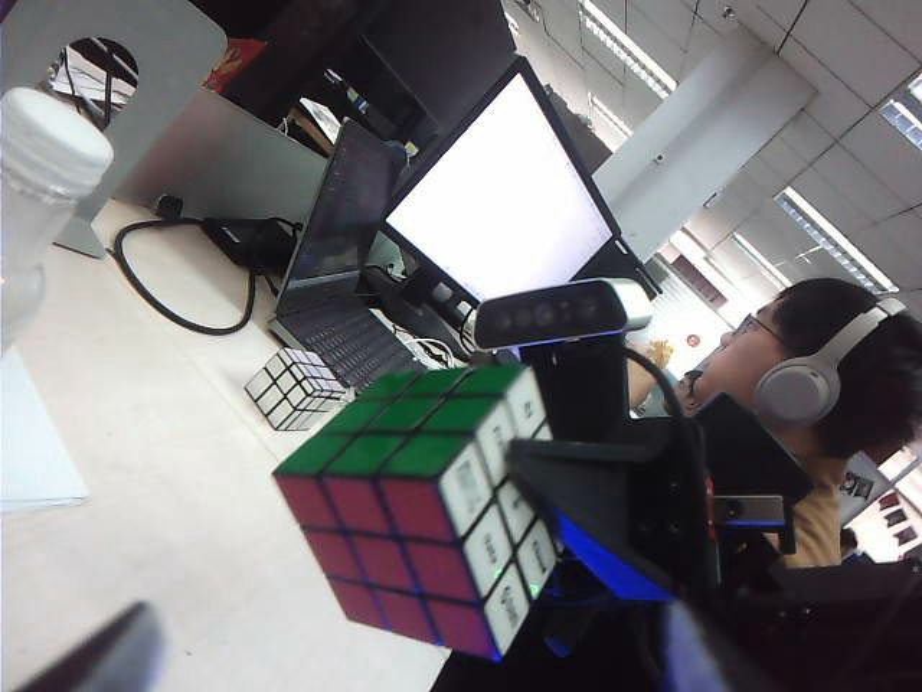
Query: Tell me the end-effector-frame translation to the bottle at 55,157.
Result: left: 0.144m, up: 0.024m, forward: 0.175m
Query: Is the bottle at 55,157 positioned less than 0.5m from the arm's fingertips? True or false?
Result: true
